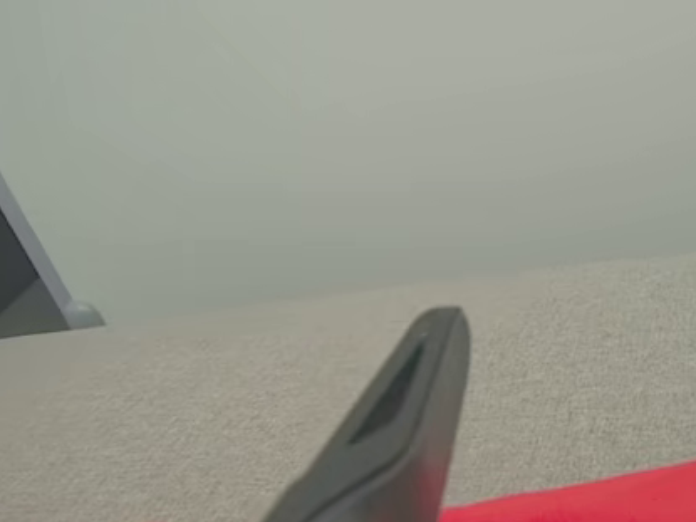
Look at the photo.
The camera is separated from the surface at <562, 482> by 28.9 cm.
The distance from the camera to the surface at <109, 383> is 54.9 cm.
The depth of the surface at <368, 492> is 8.7 cm.
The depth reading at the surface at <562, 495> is 25.7 cm.
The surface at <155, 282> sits 99.6 cm from the camera.
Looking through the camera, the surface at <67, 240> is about 101.8 cm away.
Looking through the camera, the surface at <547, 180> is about 74.1 cm away.
